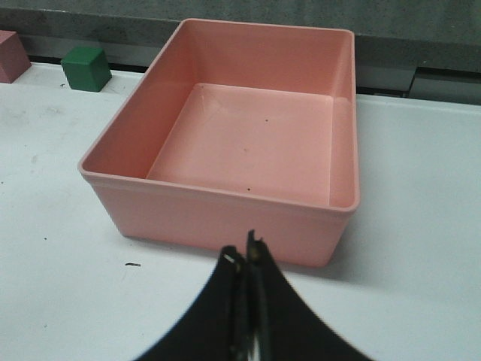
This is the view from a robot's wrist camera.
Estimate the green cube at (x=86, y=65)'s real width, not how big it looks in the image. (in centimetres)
6.5 centimetres

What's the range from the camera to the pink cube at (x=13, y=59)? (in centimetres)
60.3 centimetres

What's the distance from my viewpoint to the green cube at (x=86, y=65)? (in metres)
0.553 metres

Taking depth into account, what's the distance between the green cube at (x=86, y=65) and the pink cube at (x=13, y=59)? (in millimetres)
147 millimetres

